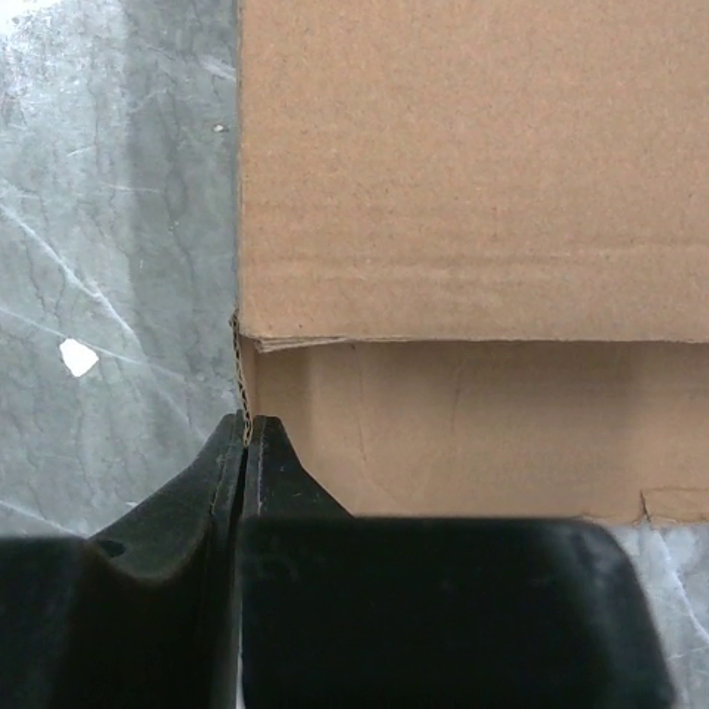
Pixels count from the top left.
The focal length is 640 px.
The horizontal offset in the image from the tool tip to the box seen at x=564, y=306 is fifty-three millimetres right.
